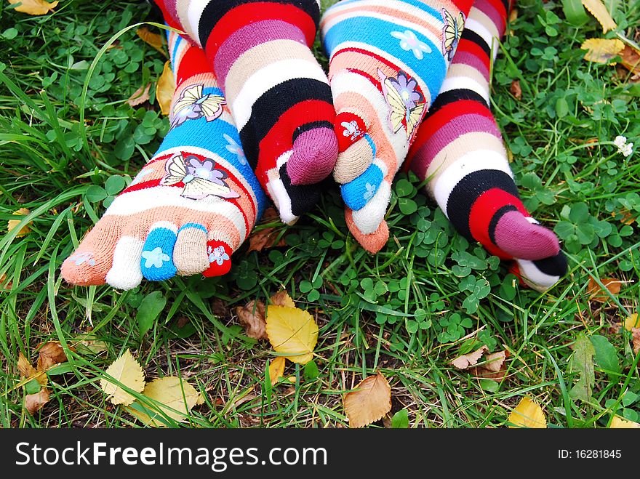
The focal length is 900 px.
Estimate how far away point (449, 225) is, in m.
0.58
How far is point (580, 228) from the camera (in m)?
0.58
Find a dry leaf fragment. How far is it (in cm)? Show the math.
Position in the image: (169, 399)
Edges: (132, 414), (195, 389)
Apparent size = sqrt((195 - 132)^2 + (414 - 389)^2) = 68 px
Physical size ≈ 4.0 cm
Distance from the camera = focal length * physical size / apparent size = 900 * 4.0 / 68 = 52.9 cm
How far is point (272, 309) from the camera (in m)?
0.56
